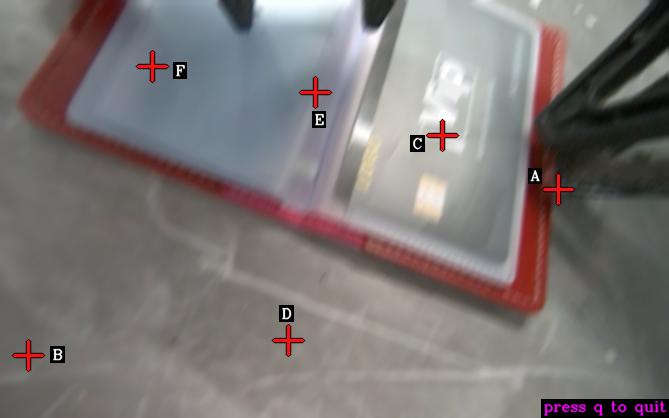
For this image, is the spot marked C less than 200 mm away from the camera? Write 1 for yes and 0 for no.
1
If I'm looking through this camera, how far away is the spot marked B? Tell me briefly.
74 mm.
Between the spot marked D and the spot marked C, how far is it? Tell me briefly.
That's roughly 76 mm.
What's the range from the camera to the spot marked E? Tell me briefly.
Estimated at 101 mm.
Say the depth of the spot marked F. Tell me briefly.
About 92 mm from the camera.
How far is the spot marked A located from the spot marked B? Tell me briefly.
roughly 166 mm
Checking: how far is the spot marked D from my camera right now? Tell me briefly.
It's about 88 mm away.
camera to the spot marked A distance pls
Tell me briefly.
The camera is 120 mm from the spot marked A.
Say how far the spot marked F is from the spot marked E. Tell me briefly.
Just about 49 mm.
